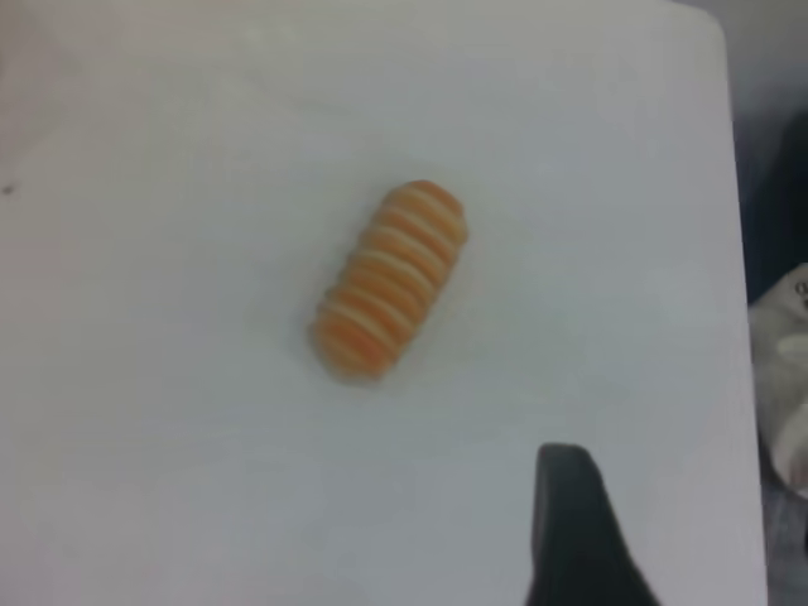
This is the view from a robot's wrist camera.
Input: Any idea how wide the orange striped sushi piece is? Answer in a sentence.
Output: Edge to edge, the orange striped sushi piece spans 5.7 cm.
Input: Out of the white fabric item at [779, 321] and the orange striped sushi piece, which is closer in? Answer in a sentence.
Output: Of the orange striped sushi piece and the white fabric item at [779, 321], the one nearer the lens is the orange striped sushi piece.
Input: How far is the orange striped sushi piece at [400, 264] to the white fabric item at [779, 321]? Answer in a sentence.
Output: A string stretched from the orange striped sushi piece at [400, 264] to the white fabric item at [779, 321] would measure 39.2 cm.
